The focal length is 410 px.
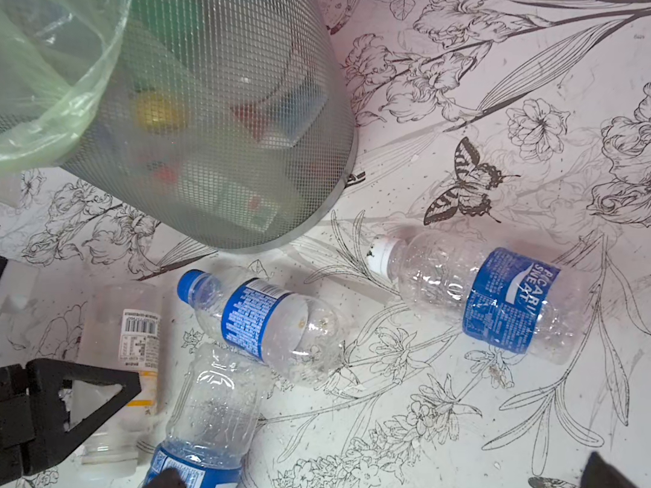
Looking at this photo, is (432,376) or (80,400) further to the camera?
(80,400)

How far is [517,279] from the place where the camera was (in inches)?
9.94

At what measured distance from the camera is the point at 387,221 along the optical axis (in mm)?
375

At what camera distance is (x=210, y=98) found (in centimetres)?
25.6

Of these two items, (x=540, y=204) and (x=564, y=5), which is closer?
(x=540, y=204)

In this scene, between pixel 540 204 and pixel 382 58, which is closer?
pixel 540 204

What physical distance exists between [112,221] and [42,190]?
0.426ft

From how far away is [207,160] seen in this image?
29.4cm

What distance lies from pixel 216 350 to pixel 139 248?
195 mm

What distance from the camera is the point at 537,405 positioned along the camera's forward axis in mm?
275

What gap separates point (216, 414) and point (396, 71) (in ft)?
1.152

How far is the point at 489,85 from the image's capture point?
38.8 cm

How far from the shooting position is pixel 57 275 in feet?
1.631

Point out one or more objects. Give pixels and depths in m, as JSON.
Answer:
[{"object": "white-capped bottle", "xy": [491, 298], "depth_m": 0.259}, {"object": "held bottle", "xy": [123, 345], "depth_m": 0.400}]

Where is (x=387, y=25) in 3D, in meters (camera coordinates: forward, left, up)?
(0.465, -0.073, 0.231)

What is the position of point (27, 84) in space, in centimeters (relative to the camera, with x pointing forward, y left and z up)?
(19.9, 12.6, 6.4)

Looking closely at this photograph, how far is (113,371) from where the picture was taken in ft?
1.165

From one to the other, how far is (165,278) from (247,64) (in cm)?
25.6
